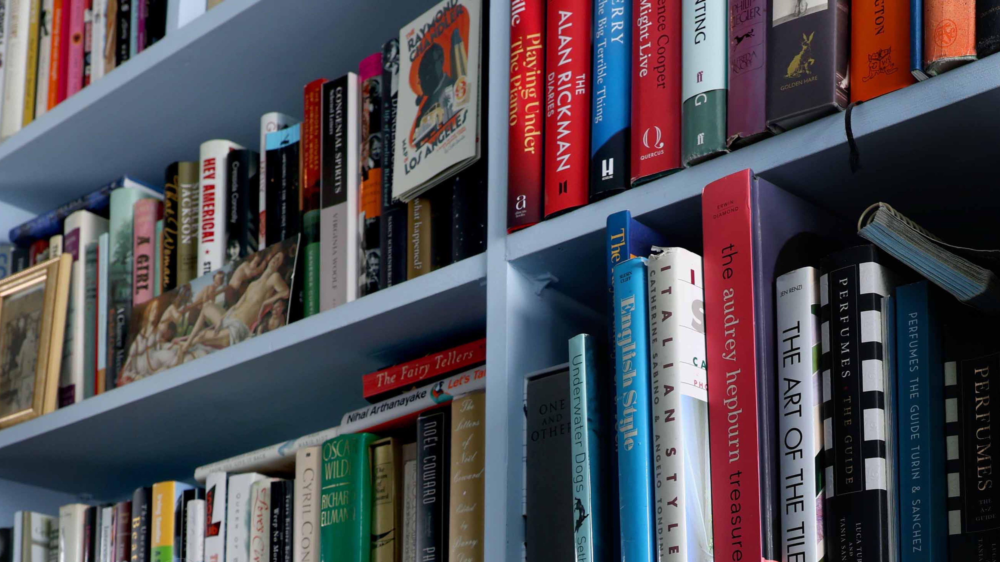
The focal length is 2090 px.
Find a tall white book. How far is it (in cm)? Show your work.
Pixel: (340, 193)
Endpoints: (337, 305), (346, 75)
Size in pixels = √((346 - 337)² + (305 - 75)²) = 230 px
Physical size ≈ 24.6 cm
Depth = focal length · physical size / size in pixels = 2090 · 24.6 / 230 = 223.5 cm
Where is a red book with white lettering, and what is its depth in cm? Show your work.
Pixel: (421, 369)
Endpoints: (365, 389), (483, 347)
Size in pixels = √((483 - 365)² + (389 - 347)²) = 125 px
Physical size ≈ 12.8 cm
Depth = focal length · physical size / size in pixels = 2090 · 12.8 / 125 = 214.0 cm
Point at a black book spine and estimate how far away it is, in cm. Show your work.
Pixel: (387, 179)
Endpoints: (390, 42), (393, 282)
Size in pixels = √((393 - 390)² + (282 - 42)²) = 240 px
Physical size ≈ 24.7 cm
Depth = focal length · physical size / size in pixels = 2090 · 24.7 / 240 = 215.1 cm
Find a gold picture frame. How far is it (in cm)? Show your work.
Pixel: (24, 344)
Endpoints: (5, 427), (47, 260)
Size in pixels = √((47 - 5)² + (427 - 260)²) = 172 px
Physical size ≈ 21.0 cm
Depth = focal length · physical size / size in pixels = 2090 · 21.0 / 172 = 255.2 cm
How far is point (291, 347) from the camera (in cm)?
218.0
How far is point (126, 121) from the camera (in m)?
2.527
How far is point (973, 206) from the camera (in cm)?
187.0
